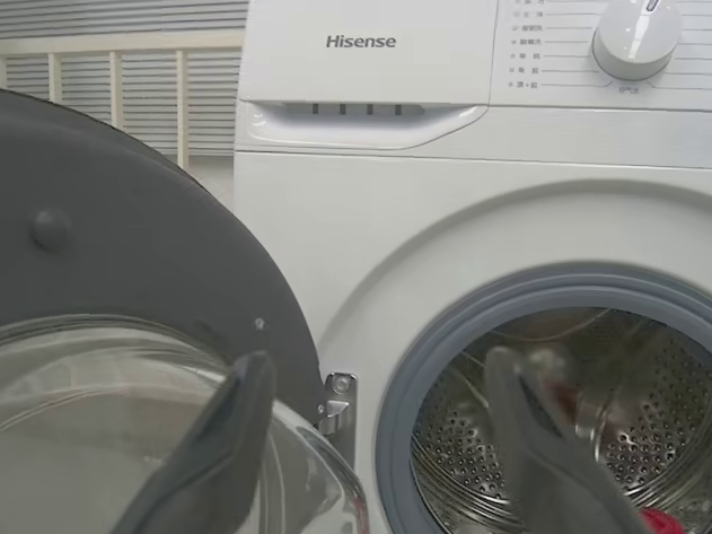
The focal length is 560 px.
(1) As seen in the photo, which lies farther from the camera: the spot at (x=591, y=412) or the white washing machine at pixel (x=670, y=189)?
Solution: spot at (x=591, y=412)
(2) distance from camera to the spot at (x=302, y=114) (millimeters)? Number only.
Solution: 439
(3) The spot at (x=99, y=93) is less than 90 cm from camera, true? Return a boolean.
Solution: false
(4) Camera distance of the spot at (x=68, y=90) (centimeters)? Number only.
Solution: 121.5
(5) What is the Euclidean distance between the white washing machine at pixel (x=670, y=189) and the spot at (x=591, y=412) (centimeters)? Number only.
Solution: 45.9
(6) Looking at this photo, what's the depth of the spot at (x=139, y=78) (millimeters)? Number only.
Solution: 1176
